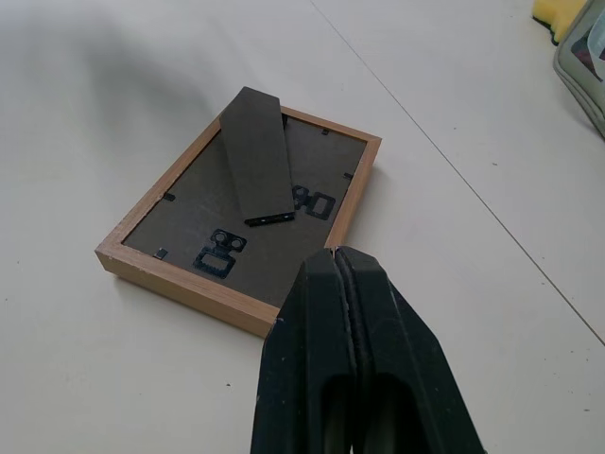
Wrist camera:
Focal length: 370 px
Input: Between the spot at pixel (295, 361) and the prop seen at (258, 157), what's the distance? I need it in inches. Round it.
Output: Approx. 7 inches
Input: How far is the spot at pixel (323, 209) from me, looking through this camera? I need it in inches. Round it.
Output: Approx. 9 inches
Input: What is the distance between the spot at pixel (290, 250) and the spot at pixel (122, 177), measured point to point? I need it in inches. Round it.
Output: Approx. 5 inches
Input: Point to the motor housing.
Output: Not found
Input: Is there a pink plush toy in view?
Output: No
